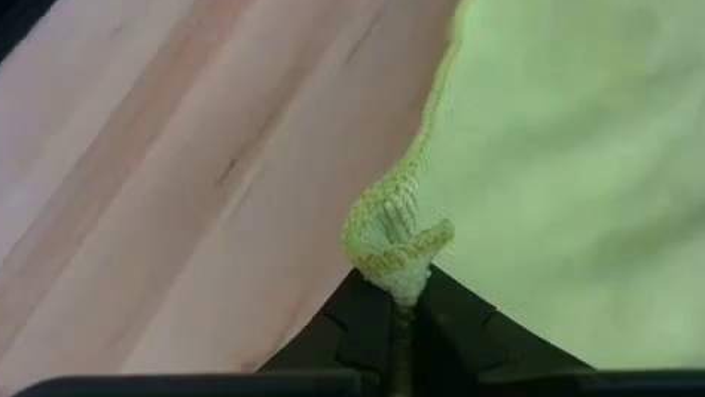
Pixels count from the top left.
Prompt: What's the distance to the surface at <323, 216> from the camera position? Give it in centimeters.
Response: 19.0 centimeters.

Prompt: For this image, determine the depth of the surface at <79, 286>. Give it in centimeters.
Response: 19.3 centimeters.

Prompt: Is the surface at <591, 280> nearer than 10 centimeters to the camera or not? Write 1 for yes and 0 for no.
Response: 0

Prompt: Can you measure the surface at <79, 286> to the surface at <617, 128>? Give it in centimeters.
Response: 22.1 centimeters.

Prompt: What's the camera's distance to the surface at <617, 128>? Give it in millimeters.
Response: 185 millimeters.

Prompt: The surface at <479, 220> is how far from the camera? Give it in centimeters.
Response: 17.7 centimeters.

